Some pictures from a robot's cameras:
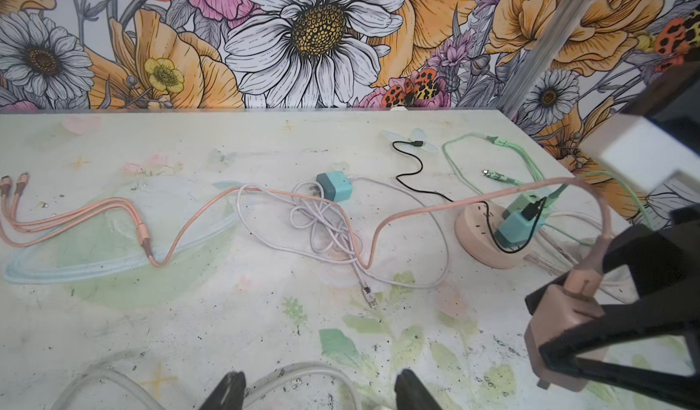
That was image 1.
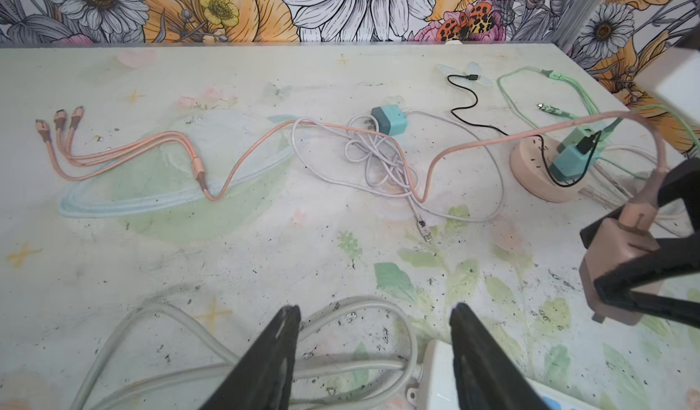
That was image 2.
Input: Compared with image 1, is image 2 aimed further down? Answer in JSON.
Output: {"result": "yes"}
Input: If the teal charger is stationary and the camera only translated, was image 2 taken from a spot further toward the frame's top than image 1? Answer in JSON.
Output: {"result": "no"}
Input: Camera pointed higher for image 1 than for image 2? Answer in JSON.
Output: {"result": "yes"}
